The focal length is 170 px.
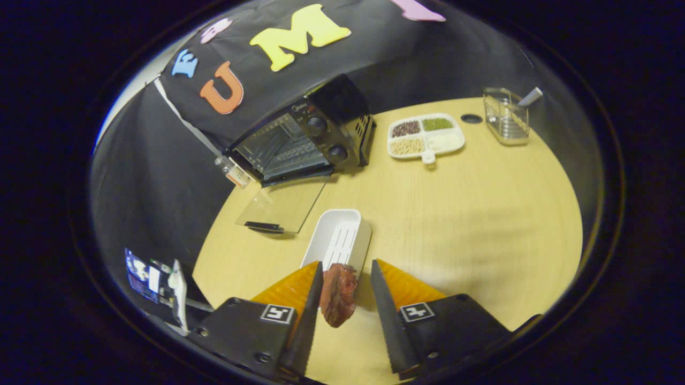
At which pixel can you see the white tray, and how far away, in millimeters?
(338, 235), 250 millimeters

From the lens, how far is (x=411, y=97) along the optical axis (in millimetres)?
470

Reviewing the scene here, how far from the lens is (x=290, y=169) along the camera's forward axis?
421 mm

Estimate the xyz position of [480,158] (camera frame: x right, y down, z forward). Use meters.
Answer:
(0.230, -0.073, 0.223)

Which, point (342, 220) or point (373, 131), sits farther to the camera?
point (373, 131)

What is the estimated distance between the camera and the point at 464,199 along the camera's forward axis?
7.83 inches

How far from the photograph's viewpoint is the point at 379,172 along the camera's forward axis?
321mm

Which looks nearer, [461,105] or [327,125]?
[327,125]

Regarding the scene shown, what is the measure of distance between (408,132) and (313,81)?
443mm

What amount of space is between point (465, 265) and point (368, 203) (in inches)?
7.18

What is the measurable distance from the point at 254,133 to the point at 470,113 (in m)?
0.514

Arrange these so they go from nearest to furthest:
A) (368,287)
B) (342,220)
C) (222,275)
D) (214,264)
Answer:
(368,287), (342,220), (222,275), (214,264)

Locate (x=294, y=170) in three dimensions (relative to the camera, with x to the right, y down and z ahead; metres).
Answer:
(-0.132, -0.070, 0.409)

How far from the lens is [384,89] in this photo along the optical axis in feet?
1.536

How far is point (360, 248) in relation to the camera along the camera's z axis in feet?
0.676

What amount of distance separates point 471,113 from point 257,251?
0.645 metres

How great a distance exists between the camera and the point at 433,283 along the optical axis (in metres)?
0.149

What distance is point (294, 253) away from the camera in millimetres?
278
